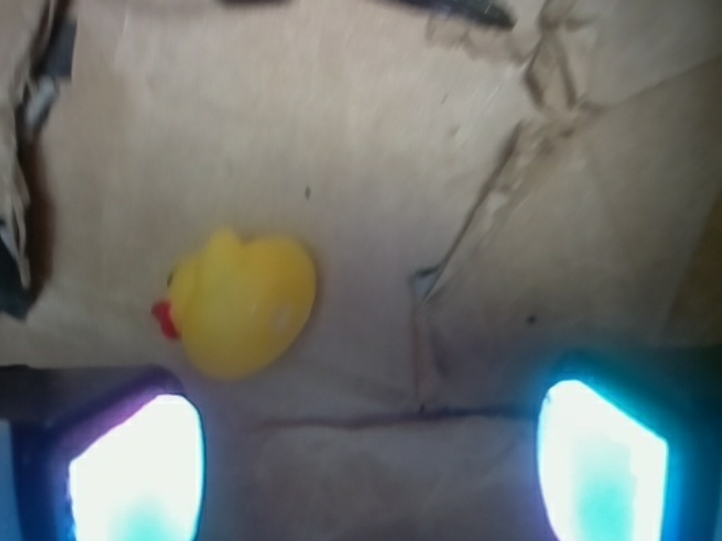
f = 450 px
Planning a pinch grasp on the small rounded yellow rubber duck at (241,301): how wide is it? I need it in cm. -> That'd be about 3.3 centimetres.
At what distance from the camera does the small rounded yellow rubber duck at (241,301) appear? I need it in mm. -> 89 millimetres or so.
